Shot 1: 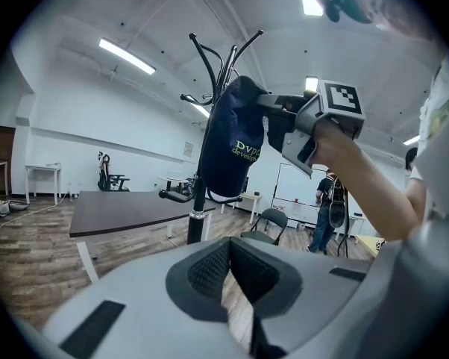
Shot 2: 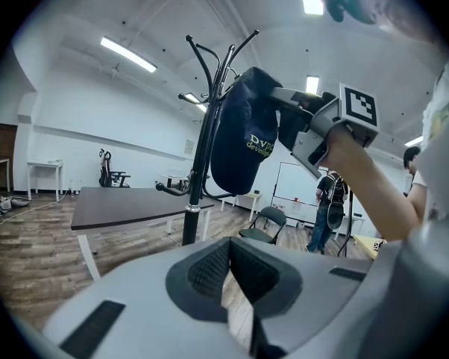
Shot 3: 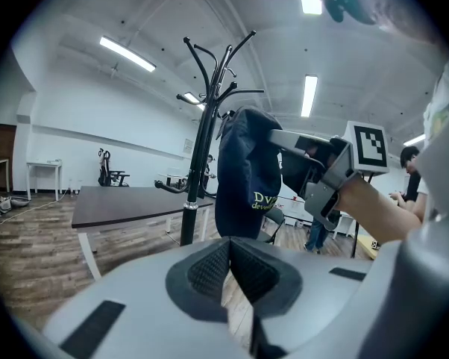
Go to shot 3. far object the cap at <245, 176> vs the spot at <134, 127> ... The spot at <134, 127>
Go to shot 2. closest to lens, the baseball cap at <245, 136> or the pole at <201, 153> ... The baseball cap
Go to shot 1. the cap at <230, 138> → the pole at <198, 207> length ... 0.25 m
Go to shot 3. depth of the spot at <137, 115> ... 2.53 m
